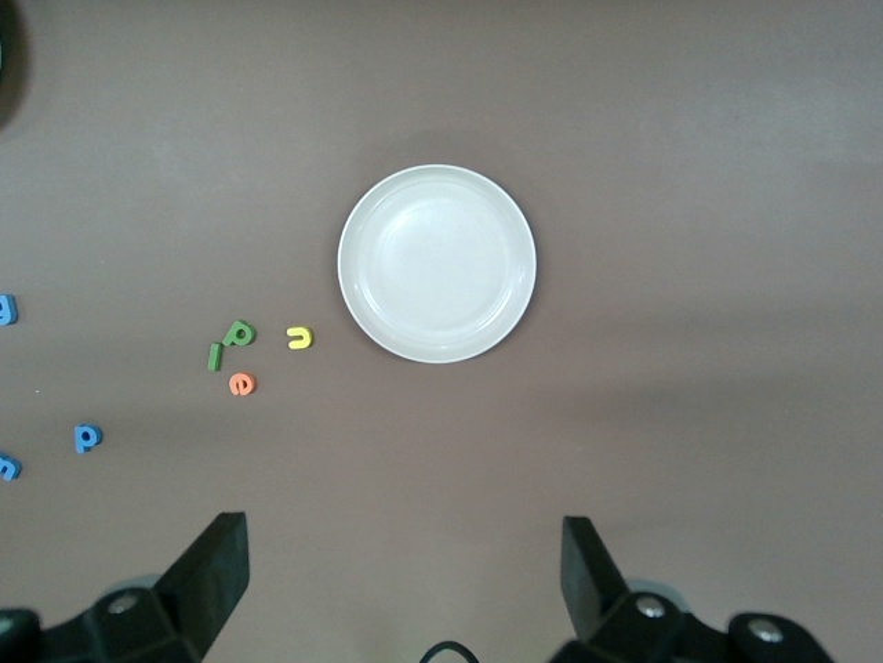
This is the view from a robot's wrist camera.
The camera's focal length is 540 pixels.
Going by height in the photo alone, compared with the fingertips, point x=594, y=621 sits lower.
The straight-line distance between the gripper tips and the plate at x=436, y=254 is 41.4 centimeters.
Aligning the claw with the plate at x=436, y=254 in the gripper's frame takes 0.6 centimeters to the right and 9.5 centimeters up.
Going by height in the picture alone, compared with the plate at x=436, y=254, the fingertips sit lower.
